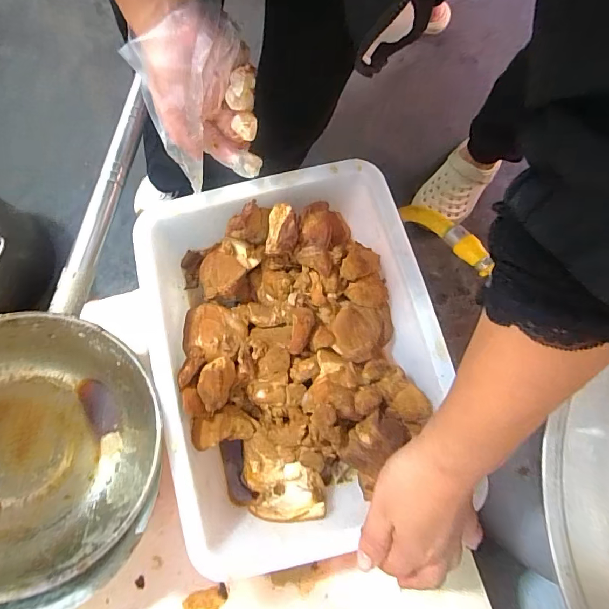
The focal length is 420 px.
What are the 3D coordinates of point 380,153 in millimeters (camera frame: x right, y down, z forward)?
(206, -438, 1185)

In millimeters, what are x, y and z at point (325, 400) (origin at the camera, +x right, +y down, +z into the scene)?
(15, 82, 385)

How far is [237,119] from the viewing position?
0.328 meters

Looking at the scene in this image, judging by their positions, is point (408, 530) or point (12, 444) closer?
point (408, 530)

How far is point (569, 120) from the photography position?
184 millimetres

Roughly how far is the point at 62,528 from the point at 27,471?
0.056 m

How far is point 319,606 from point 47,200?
1.020m

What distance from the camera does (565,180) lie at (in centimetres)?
18.7

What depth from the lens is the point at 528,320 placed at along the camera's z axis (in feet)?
0.734

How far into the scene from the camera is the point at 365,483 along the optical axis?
401mm

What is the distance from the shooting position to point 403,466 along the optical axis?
30.0 cm

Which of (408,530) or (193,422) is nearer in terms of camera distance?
(408,530)

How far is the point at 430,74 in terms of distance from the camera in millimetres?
1114

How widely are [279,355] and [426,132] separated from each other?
38.67 inches

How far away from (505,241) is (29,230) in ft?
3.500

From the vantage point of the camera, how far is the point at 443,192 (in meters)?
1.005

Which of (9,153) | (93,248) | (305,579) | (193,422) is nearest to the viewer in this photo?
(93,248)

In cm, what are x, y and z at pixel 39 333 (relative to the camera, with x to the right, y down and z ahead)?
(-23.1, 2.4, 34.1)

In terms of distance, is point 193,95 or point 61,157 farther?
point 61,157

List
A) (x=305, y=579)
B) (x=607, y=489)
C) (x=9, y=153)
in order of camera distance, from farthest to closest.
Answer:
1. (x=9, y=153)
2. (x=305, y=579)
3. (x=607, y=489)

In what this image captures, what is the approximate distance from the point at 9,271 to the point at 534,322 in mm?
1010

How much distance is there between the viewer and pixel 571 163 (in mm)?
184

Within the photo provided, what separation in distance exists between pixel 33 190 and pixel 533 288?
1.136 m
